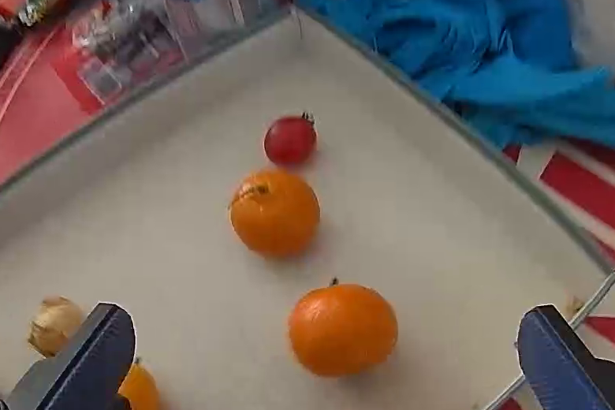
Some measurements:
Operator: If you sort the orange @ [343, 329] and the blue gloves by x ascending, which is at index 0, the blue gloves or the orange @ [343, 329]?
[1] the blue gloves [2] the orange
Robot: [2]
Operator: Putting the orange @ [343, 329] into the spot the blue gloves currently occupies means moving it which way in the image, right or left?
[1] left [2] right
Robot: [2]
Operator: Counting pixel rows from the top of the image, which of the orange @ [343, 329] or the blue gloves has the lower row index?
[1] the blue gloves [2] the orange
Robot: [1]
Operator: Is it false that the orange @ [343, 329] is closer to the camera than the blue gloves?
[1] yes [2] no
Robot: [2]
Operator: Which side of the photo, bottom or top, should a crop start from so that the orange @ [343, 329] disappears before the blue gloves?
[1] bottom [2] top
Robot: [1]
